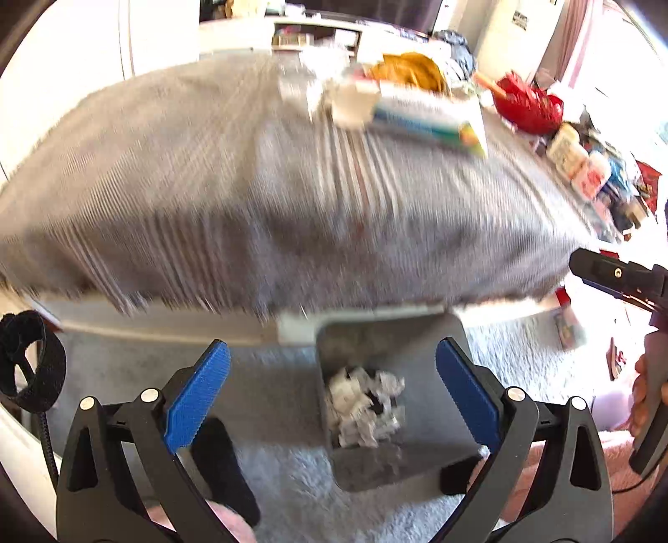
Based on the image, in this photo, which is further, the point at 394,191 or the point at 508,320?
the point at 508,320

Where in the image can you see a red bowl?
[528,104]

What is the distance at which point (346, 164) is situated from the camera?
0.186 m

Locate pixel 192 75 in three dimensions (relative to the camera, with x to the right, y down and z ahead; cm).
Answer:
(-24.9, -33.9, 30.2)

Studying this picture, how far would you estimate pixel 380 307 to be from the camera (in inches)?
11.49

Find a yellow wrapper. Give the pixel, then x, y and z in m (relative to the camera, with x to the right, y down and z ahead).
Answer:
(411, 70), at (0.097, -0.247, 0.240)

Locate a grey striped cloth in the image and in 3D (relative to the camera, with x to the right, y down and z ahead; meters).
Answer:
[250,188], at (-0.055, -0.053, 0.156)

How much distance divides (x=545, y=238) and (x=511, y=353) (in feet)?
1.629

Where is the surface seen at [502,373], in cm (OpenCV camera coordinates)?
(43.0, 26.7, 51.6)

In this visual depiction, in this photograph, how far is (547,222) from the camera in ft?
0.702

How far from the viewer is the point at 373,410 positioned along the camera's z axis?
16.29 inches

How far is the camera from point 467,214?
0.600 ft

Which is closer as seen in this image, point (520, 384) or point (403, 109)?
point (403, 109)

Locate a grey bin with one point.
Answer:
(430, 455)

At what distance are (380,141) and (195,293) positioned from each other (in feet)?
0.743

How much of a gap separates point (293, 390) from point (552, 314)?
2.840 feet

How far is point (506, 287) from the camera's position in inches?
11.84

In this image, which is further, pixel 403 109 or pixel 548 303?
pixel 548 303

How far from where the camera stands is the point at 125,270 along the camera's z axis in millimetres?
170

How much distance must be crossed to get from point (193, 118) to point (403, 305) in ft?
1.043

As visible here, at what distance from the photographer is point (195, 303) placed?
233 mm
